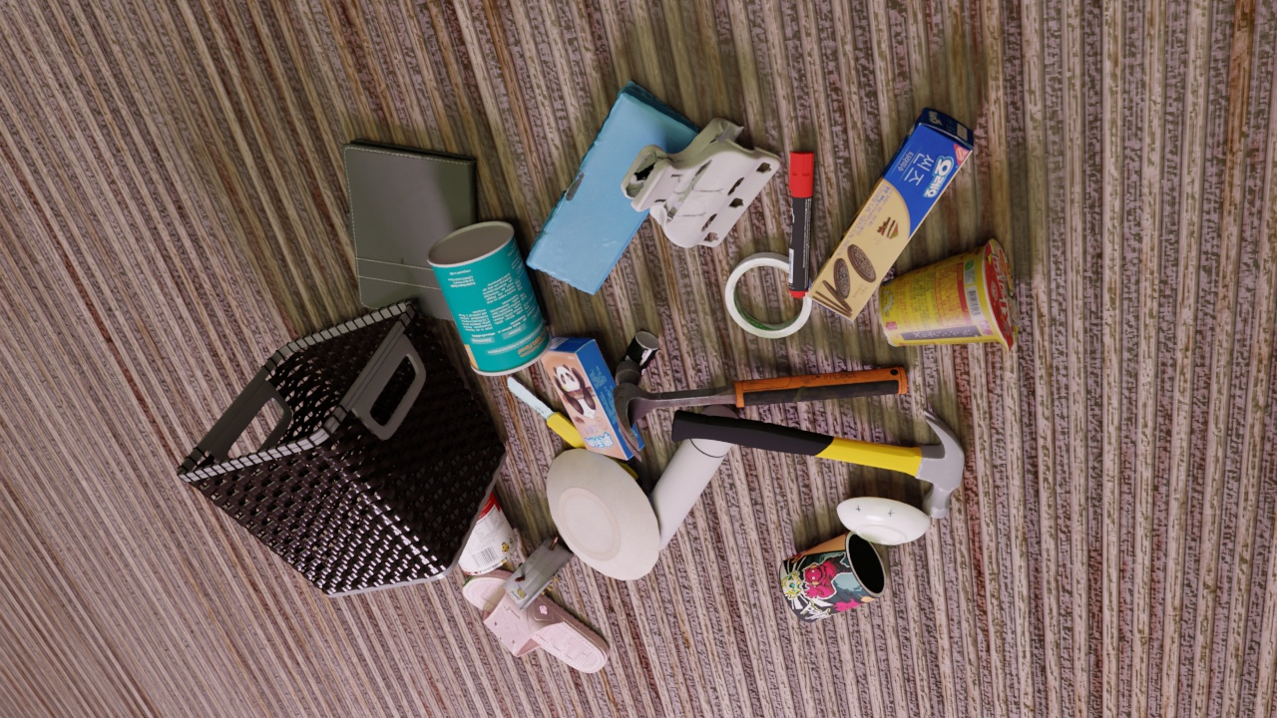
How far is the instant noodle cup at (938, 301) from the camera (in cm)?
88.8
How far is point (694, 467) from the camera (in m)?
1.089
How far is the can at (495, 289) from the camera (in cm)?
103.3
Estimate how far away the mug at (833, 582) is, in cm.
111.1
